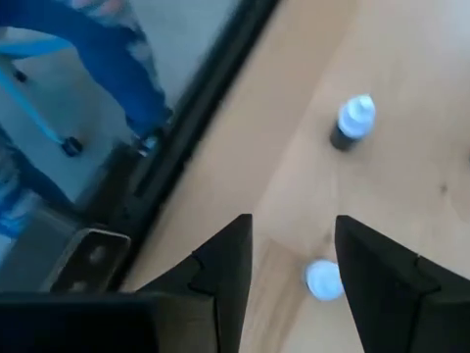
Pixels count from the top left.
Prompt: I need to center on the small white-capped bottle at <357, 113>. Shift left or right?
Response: right

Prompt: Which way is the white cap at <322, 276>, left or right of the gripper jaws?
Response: right

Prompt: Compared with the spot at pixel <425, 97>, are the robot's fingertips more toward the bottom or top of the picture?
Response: Bottom.

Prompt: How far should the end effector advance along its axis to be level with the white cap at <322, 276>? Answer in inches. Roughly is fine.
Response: 1

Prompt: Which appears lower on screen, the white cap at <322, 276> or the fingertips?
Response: The white cap at <322, 276>.

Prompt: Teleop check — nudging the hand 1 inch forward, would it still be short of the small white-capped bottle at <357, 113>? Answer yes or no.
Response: Yes.

